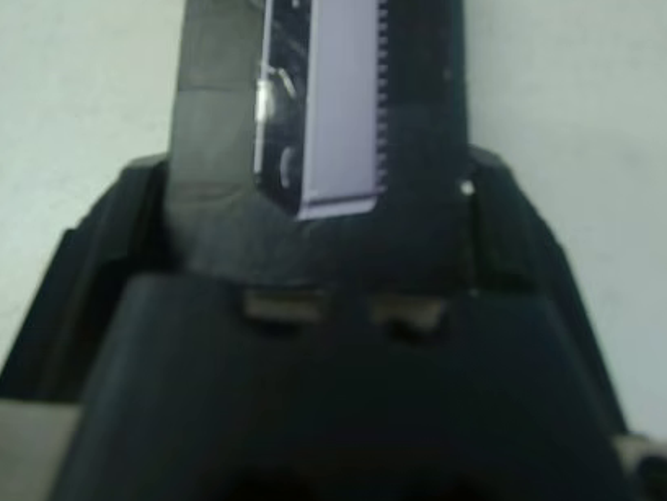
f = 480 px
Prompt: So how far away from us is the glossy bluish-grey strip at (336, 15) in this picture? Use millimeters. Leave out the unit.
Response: 90

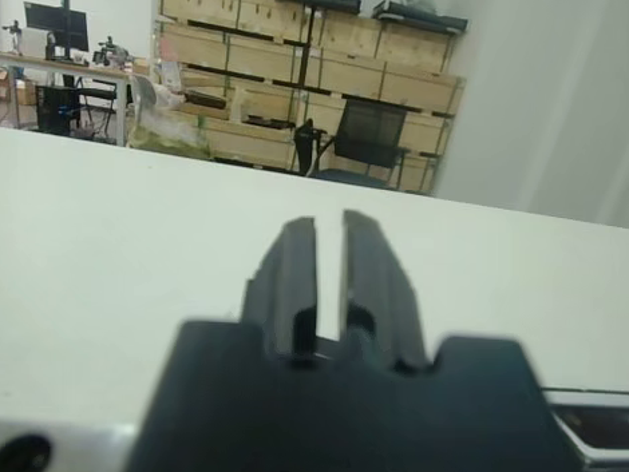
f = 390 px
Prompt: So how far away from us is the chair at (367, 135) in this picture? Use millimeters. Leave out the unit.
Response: 2493

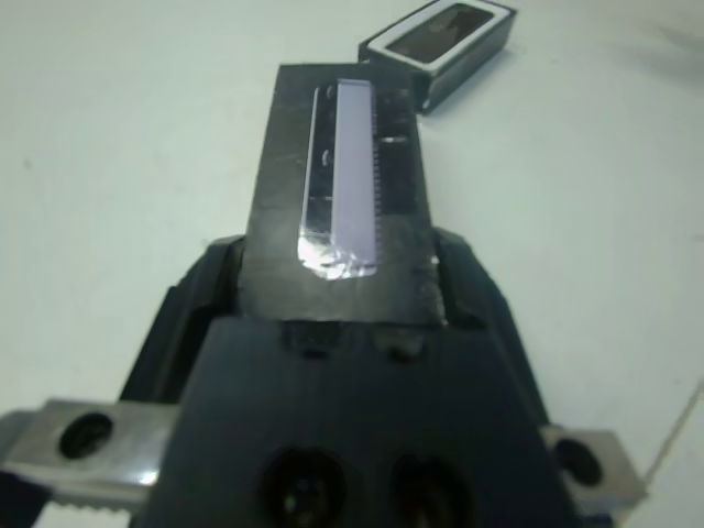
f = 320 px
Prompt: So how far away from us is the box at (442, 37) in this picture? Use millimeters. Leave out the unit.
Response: 177

